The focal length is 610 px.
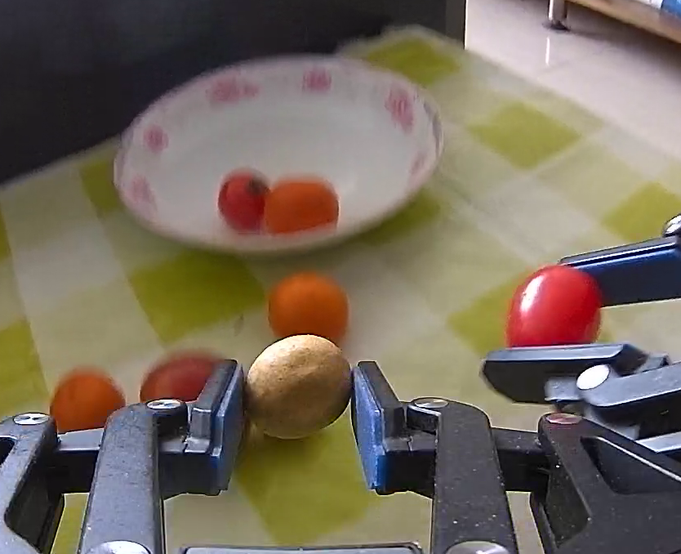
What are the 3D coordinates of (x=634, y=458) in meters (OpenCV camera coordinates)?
(0.045, 0.029, 0.084)

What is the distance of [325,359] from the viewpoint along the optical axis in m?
0.14

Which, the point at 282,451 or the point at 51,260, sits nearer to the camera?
the point at 282,451

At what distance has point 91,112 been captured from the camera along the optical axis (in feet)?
1.22

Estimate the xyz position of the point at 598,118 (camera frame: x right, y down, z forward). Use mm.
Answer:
(174, -103, 374)

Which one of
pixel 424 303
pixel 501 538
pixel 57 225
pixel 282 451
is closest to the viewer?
pixel 501 538

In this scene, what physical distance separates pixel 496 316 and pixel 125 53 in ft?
0.92

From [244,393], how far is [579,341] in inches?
3.74

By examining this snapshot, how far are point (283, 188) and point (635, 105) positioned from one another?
992 mm

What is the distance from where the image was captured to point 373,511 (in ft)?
0.68

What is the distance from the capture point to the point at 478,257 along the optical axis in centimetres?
29.6

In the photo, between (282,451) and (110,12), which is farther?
(110,12)

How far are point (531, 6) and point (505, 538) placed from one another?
1.67 m

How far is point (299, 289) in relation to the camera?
250 millimetres

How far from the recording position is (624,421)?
0.12m

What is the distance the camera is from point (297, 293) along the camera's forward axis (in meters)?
0.25

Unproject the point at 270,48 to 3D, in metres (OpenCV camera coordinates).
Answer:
(-0.050, -0.167, 0.425)

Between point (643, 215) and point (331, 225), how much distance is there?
172mm

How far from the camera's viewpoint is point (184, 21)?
37.3cm

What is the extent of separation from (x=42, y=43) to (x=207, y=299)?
196 mm

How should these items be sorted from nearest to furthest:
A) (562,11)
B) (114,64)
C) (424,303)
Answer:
(424,303) < (114,64) < (562,11)

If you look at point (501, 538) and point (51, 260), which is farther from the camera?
point (51, 260)

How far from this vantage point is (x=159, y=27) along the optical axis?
14.33 inches
